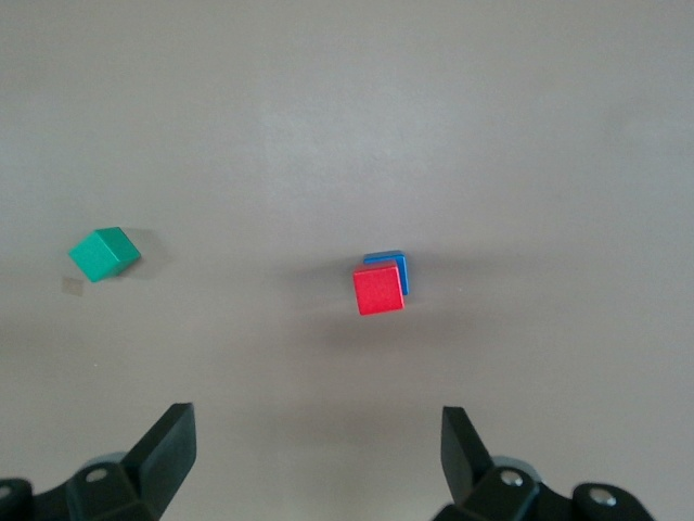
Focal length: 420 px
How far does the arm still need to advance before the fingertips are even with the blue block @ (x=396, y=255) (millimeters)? 346 mm
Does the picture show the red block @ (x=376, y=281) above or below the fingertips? above
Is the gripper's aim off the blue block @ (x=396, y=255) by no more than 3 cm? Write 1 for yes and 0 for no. 0
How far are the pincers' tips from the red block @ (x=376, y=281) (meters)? 0.294 m
